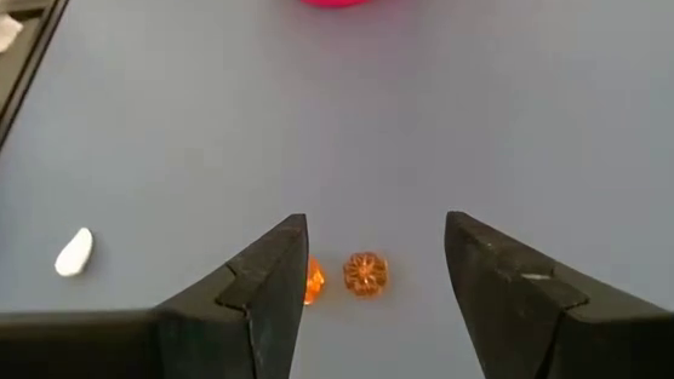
The span of the orange bead near 365,269 from edge to edge is 22 millimeters.
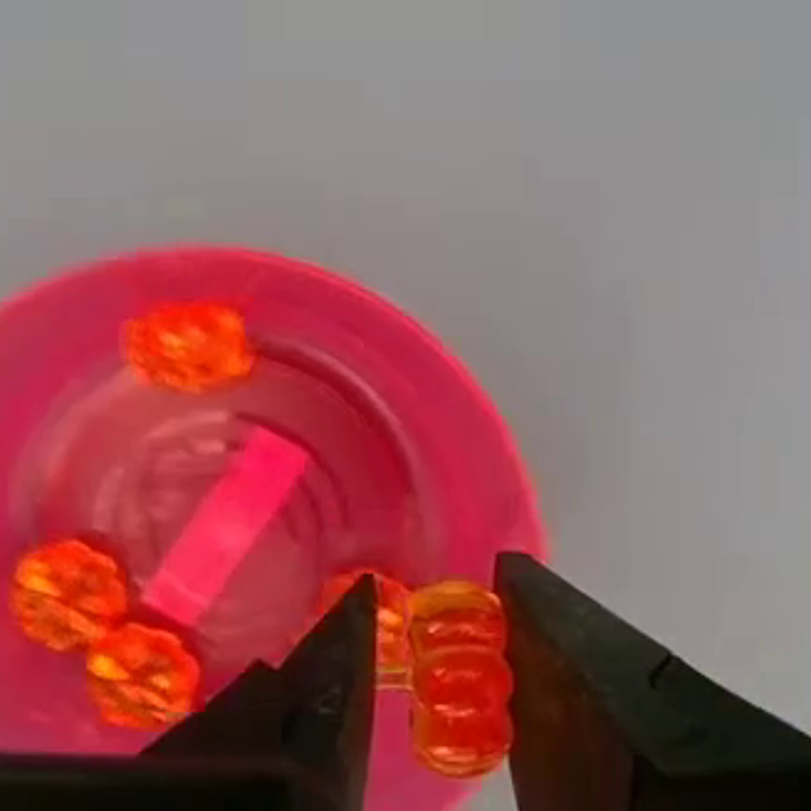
The span of the orange translucent pumpkin bead near 67,589 from edge to edge is 23 millimeters.
